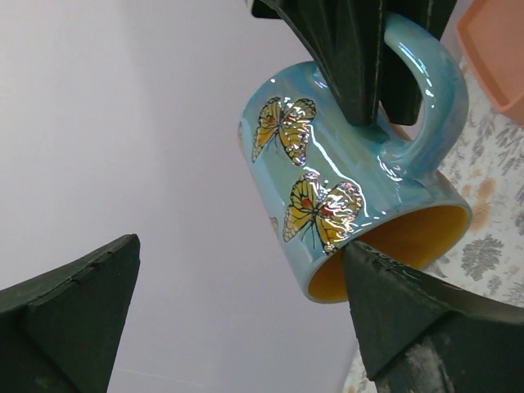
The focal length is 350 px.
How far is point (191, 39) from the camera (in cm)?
63.9
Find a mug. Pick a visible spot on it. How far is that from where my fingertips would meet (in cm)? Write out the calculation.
Where the fingertips would meet: pixel (238, 244), depth ~ 14.9 cm
Mug: pixel (350, 184), depth ~ 14.4 cm
Forward = object depth - fingertip depth = 14.4 - 14.9 = -0.5 cm
Right of the fingertips ~ 4.6 cm
Down from the fingertips ~ -2.5 cm
Distance = sqrt(forward**2 + right**2 + down**2) = sqrt((-0.5)**2 + 4.6**2 + (-2.5)**2) = 5.3 cm
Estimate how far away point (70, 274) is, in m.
0.10
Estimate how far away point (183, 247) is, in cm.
62.4
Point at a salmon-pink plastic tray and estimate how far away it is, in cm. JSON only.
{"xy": [522, 36], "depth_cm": 49.3}
